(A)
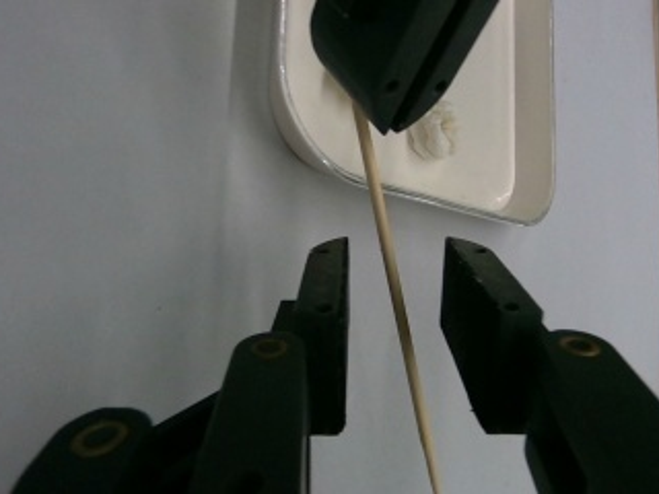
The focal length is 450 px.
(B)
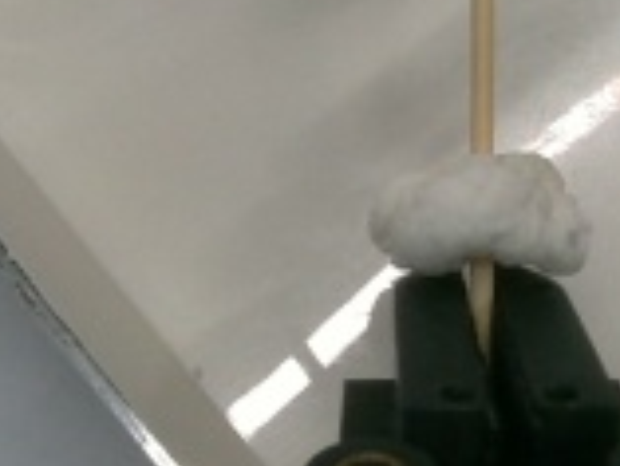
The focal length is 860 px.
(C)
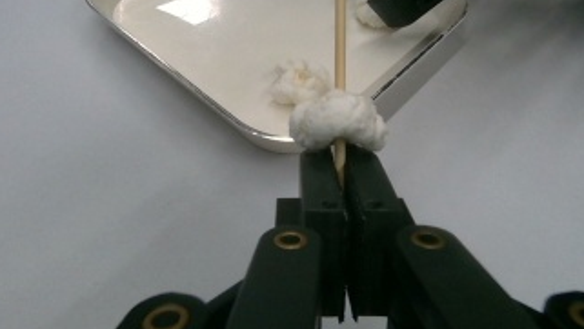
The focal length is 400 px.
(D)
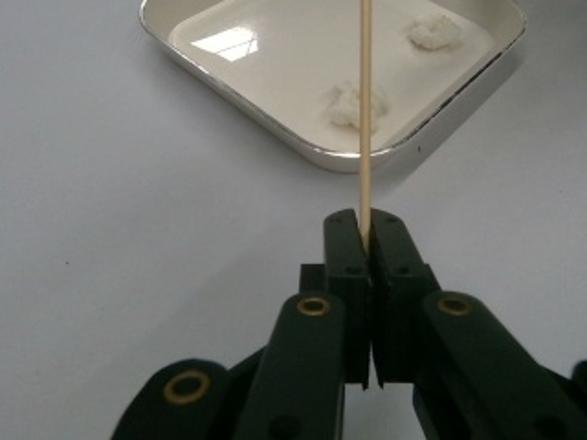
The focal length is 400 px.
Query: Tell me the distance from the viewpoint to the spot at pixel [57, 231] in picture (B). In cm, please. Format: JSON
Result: {"result_cm": 12.0}
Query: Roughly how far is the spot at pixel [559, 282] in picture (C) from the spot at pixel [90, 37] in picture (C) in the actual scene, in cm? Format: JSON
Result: {"result_cm": 22.5}
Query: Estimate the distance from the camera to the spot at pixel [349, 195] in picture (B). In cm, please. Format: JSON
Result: {"result_cm": 12.3}
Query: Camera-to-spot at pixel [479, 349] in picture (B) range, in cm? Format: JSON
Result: {"result_cm": 8.8}
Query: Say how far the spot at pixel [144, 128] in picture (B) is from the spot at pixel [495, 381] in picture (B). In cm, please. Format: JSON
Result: {"result_cm": 6.7}
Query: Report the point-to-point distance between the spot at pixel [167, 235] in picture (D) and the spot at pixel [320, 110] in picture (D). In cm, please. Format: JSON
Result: {"result_cm": 8.6}
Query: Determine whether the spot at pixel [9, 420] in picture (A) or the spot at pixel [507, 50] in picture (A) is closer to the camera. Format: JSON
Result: {"result": "spot at pixel [9, 420] in picture (A)"}
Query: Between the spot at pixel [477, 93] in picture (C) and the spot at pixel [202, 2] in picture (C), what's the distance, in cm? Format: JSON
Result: {"result_cm": 14.8}
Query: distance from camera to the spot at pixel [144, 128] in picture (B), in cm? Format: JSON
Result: {"result_cm": 12.8}
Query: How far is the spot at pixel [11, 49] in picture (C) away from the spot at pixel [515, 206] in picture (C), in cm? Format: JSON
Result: {"result_cm": 23.1}
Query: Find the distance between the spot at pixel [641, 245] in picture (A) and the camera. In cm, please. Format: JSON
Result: {"result_cm": 32.5}
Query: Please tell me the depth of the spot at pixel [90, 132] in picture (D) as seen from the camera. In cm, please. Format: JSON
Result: {"result_cm": 17.6}
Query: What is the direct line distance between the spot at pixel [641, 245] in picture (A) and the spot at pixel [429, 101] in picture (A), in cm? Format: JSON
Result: {"result_cm": 32.6}
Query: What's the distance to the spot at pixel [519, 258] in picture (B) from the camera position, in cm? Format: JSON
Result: {"result_cm": 9.3}
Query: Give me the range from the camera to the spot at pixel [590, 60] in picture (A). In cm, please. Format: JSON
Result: {"result_cm": 28.7}
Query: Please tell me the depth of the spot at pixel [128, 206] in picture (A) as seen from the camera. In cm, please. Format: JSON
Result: {"result_cm": 11.0}
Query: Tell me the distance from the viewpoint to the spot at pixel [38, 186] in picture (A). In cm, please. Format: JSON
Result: {"result_cm": 10.0}
